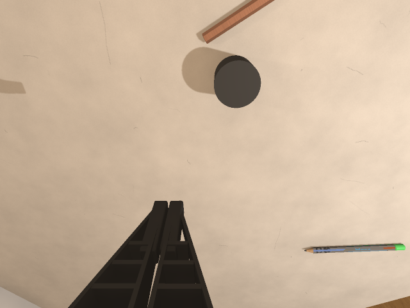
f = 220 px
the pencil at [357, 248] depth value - 32.0 centimetres
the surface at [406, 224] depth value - 30.1 centimetres
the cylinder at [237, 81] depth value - 18.5 centimetres
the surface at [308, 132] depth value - 24.2 centimetres
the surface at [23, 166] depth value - 28.1 centimetres
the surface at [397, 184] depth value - 27.1 centimetres
